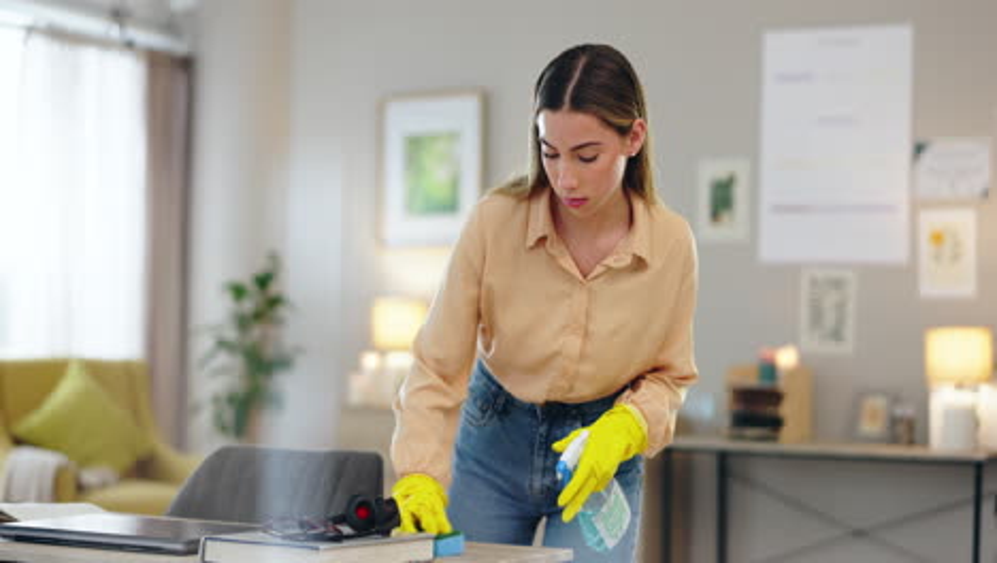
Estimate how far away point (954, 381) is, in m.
4.30
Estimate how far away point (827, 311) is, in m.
4.71
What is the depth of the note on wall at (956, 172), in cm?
456.2
